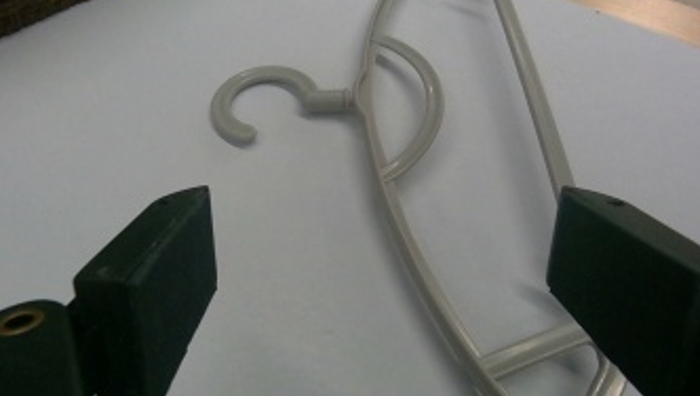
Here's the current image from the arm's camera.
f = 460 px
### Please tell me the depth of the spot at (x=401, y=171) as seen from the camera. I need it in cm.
Around 25.4 cm.

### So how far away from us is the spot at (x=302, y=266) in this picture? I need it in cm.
Around 22.1 cm.

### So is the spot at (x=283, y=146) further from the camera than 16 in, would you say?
no

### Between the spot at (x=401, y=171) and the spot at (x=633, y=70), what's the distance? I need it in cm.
Approximately 19.6 cm.

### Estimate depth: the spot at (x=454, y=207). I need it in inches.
The depth is 9.7 in.

